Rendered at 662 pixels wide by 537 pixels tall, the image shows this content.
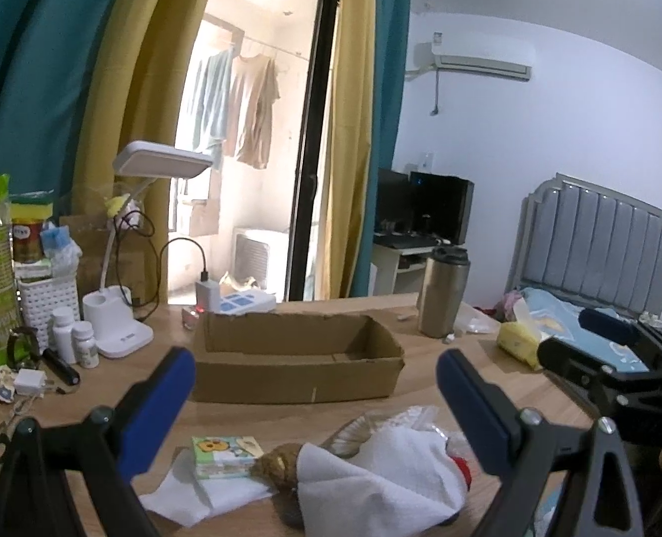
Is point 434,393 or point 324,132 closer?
point 434,393

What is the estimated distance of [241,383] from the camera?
316mm

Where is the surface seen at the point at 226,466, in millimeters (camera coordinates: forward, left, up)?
(209, 86, -169)

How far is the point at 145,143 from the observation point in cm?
24.9

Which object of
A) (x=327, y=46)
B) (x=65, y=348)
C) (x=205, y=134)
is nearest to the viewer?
(x=65, y=348)

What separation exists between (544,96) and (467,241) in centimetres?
133.7

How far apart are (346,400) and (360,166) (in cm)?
104.5

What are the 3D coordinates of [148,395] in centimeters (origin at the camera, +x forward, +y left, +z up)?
(7.6, 5.5, -3.9)

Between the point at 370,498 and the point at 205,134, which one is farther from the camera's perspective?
the point at 205,134

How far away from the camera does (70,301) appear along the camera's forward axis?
12.79 inches

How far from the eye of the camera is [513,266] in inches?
78.82

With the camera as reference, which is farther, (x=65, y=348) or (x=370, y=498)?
(x=65, y=348)

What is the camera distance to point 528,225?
1.86 metres

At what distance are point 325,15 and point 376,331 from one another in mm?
1500

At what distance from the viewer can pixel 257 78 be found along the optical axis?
159.1 centimetres

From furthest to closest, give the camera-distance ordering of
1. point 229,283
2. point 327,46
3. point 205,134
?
point 229,283 > point 205,134 > point 327,46

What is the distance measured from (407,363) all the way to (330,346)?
13.1 cm

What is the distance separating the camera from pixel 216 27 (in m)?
1.41

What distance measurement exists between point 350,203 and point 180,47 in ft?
2.80

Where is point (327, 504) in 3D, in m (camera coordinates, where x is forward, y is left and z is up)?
(0.182, 0.000, -0.179)

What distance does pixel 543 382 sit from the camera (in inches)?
16.20

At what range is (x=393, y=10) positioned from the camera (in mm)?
1414
